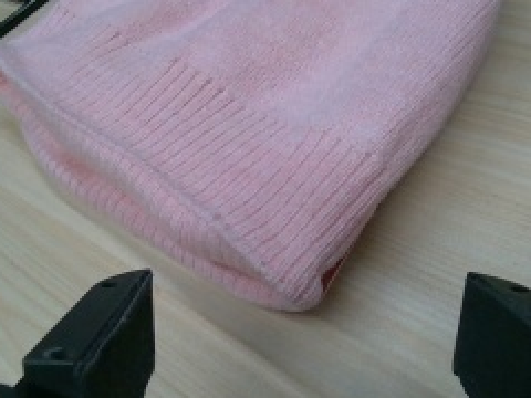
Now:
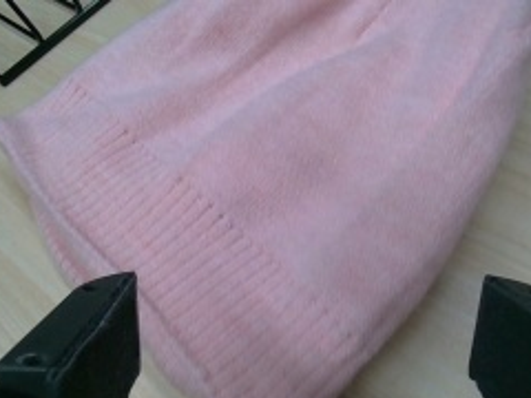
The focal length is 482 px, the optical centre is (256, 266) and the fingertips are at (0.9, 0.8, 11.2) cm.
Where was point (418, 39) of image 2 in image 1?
out of view
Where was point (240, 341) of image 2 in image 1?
[251, 186]
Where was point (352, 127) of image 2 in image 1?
[347, 0]
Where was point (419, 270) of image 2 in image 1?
[434, 88]
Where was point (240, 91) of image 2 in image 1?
out of view
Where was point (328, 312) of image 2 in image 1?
[342, 140]
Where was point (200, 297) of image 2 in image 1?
[205, 158]
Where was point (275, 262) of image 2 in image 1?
[280, 121]
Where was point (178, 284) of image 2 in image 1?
[180, 150]
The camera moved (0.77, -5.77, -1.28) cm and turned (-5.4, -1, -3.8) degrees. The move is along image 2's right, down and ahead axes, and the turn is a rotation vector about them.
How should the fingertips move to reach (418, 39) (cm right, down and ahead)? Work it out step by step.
In image 1: out of view, so can't triangulate
Estimated depth ~ 18.2 cm
Right of the camera = (x - centre x) * depth / focal length = (418 - 256) * 18.2 / 482 = 6.1 cm
Down from the camera = (y - centre y) * depth / focal length = (39 - 266) * 18.2 / 482 = -8.6 cm
From the fingertips = (right, down, depth) - fingertips = (6.1, -8.6, 18.2) - (0.9, 0.8, 11.2) = (5.2, -9.4, 7.0) cm
Between the fingers? no
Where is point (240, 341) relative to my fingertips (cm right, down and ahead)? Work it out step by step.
In image 1: (251, 186)
Lens distortion: small
Without the rotation = (251, 186) rotated by (5.4, 1, 3.8) degrees = (266, 139)
Disparity in y = 139 - 341 = -202 px
Pixels from centre = 139 - 266 = -127 px
Depth = (focal length * move down - pixels from centre * move ahead) / disparity = (482 * (-5.77) - (-127) * (-1.28)) / (-202) = (-2781.14 - 162.56) / (-202) = -2943.7 / (-202) = 14.6 cm
Right of the camera = (x - centre x) * depth / focal length = (240 - 256) * 14.6 / 482 = -0.5 cm
Down from the camera = (y - centre y) * depth / focal length = (341 - 266) * 14.6 / 482 = 2.3 cm
From the fingertips = (right, down, depth) - fingertips = (-0.5, 2.3, 14.6) - (0.9, 0.8, 11.2) = (-1.4, 1.5, 3.4) cm
Between the fingers? no
